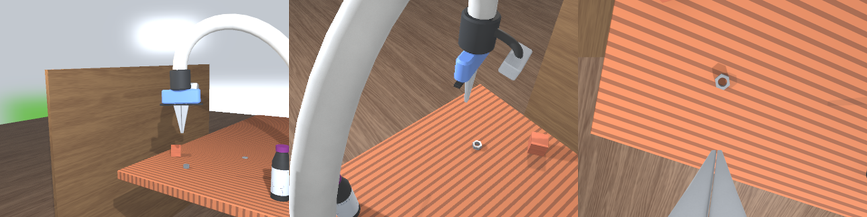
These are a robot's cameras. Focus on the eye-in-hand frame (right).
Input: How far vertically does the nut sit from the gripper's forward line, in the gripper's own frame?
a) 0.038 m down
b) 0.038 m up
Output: b)
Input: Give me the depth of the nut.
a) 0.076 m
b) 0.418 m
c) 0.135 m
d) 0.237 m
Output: d)
